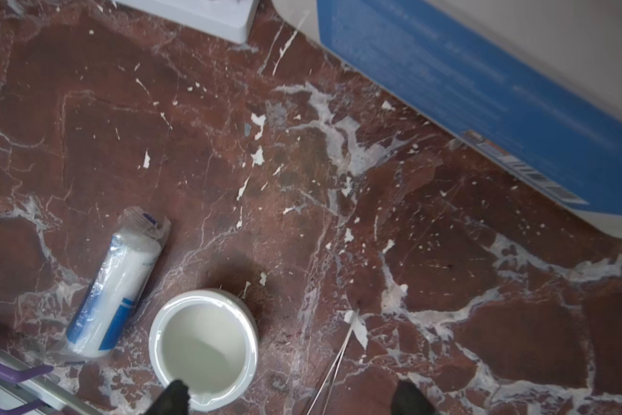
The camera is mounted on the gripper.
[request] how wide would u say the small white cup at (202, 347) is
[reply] It measures about 7.0 centimeters.
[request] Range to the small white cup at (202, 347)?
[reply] The depth is 22.9 centimeters.
